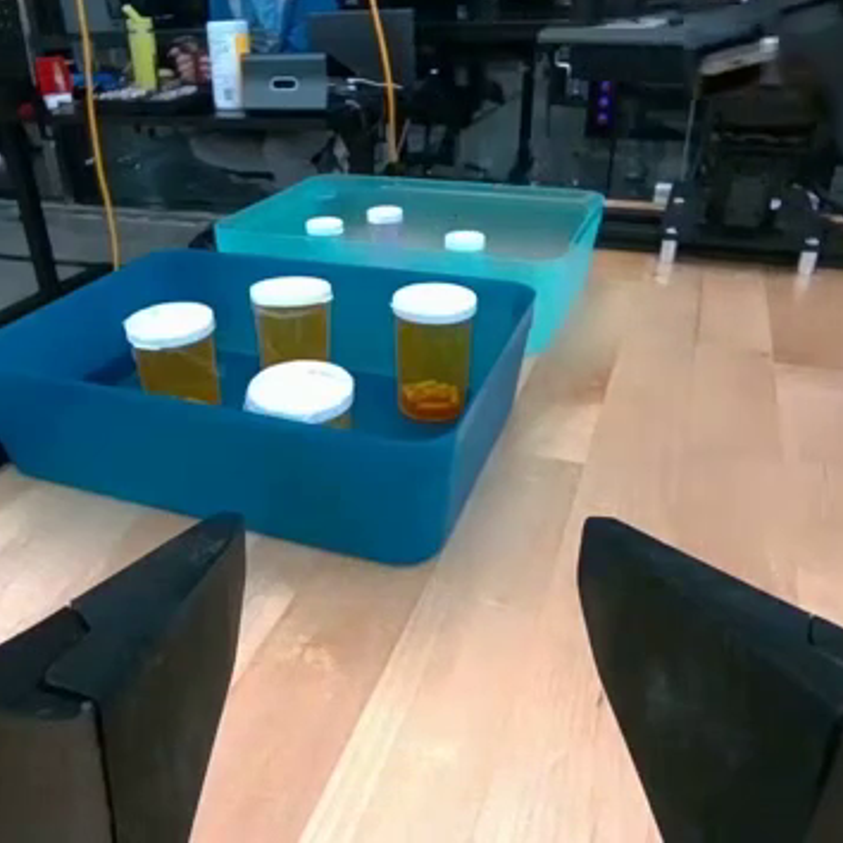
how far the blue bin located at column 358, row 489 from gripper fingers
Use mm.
200 mm.
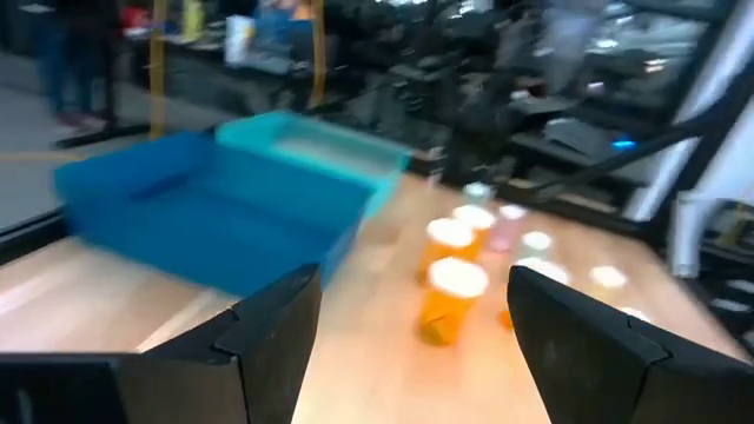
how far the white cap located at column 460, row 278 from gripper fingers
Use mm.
228 mm.
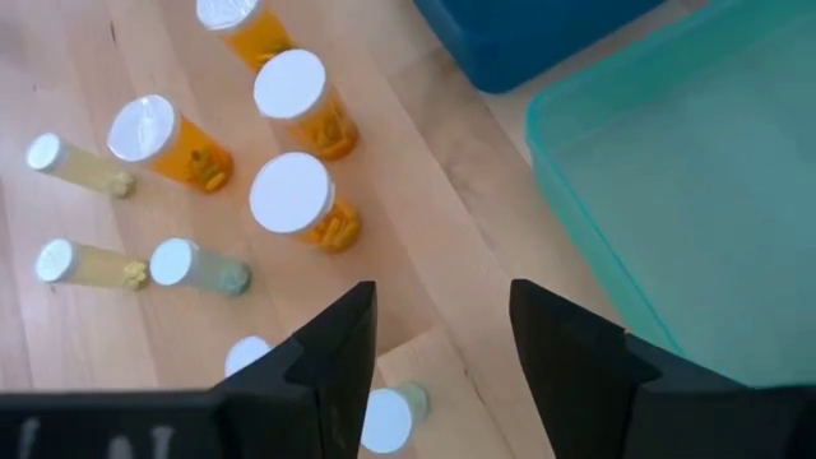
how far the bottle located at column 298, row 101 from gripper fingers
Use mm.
158 mm.
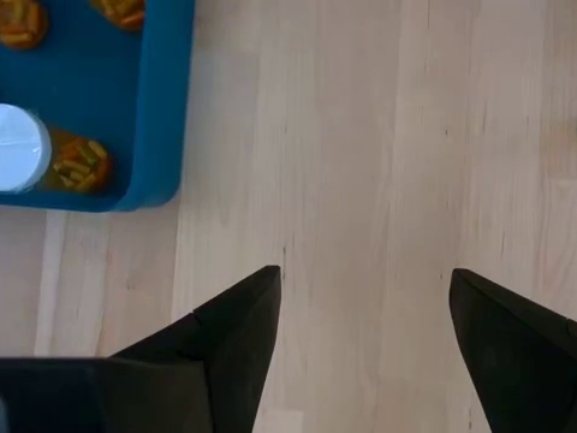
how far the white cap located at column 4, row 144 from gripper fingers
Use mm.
208 mm.
